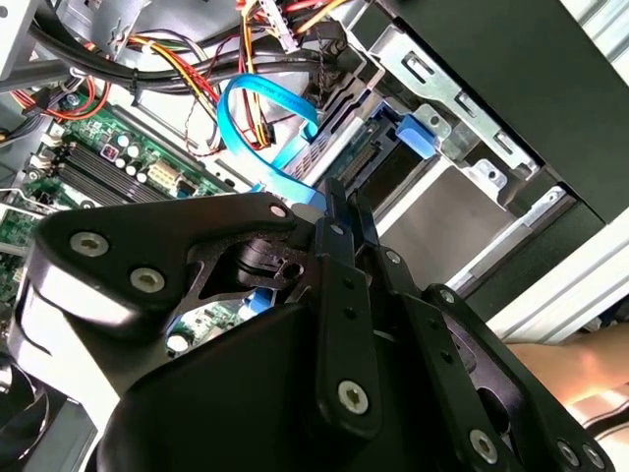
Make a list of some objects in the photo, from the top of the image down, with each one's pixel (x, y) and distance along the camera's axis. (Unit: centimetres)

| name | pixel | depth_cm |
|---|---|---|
| black cable bundle | [47, 29] | 18.4 |
| black cable bundle | [30, 124] | 27.4 |
| blue plastic latch | [410, 130] | 14.9 |
| green circuit board | [98, 132] | 28.7 |
| blue flat cable | [275, 181] | 15.6 |
| green circuit board | [52, 187] | 30.6 |
| green circuit board | [200, 325] | 37.5 |

